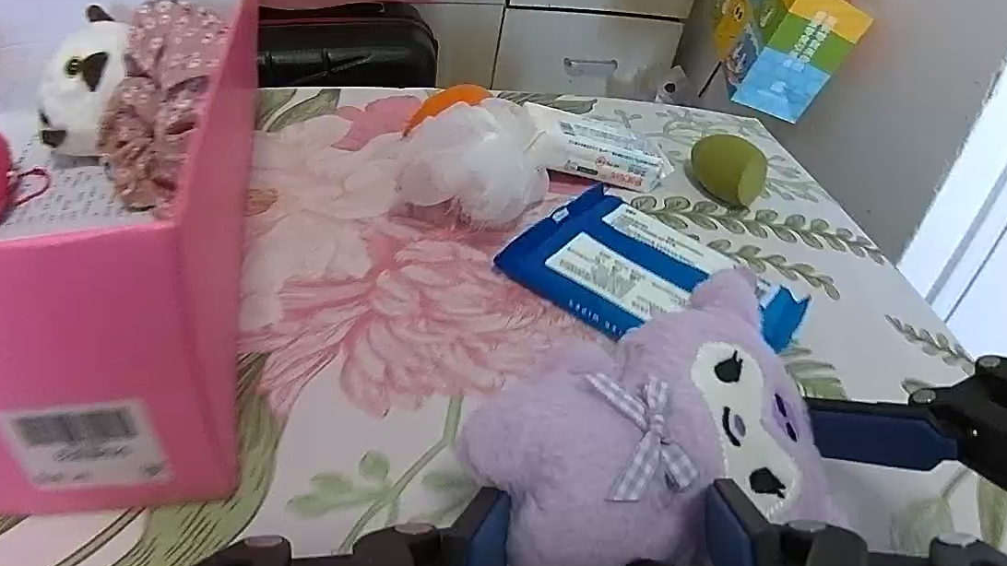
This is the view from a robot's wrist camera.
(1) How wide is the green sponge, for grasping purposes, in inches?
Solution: 1.9 inches.
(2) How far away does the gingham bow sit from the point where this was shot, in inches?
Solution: 6.4 inches.
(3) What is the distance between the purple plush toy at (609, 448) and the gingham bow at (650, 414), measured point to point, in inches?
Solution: 0.6 inches.
